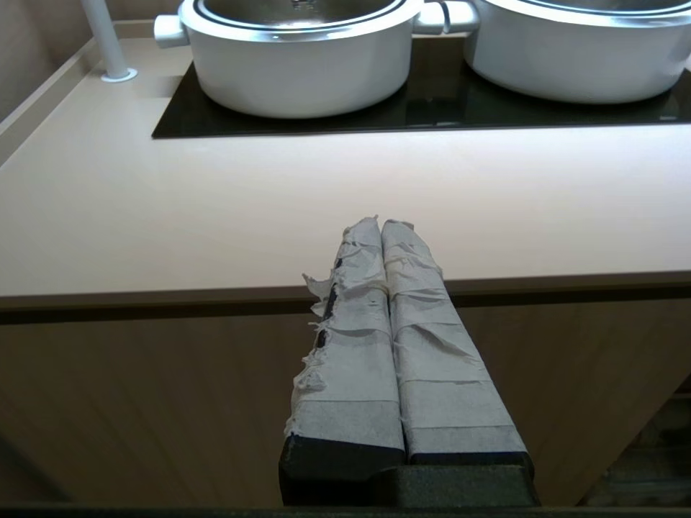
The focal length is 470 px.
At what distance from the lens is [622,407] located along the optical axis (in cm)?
57.2

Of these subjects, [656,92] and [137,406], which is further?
[656,92]

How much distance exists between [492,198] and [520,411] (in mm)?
261

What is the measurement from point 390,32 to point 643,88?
355 mm

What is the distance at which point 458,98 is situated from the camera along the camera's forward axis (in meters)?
0.684

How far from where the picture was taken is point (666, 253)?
441 mm

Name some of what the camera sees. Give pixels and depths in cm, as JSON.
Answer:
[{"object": "closed cabinet door", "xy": [132, 373], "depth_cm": 48.6}]

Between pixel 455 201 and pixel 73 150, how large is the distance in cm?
47.7

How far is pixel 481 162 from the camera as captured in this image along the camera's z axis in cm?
56.0

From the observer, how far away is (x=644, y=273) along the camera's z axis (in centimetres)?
42.5

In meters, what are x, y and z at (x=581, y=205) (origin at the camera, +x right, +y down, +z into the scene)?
(0.249, -0.056, 0.498)

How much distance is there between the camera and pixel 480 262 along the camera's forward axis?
0.432 metres

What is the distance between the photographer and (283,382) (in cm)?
50.2

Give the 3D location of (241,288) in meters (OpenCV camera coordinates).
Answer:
(-0.091, 0.026, 0.414)

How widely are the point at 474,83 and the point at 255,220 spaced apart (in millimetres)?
441

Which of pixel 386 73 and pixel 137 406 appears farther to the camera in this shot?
pixel 386 73

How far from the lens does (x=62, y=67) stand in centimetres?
73.3
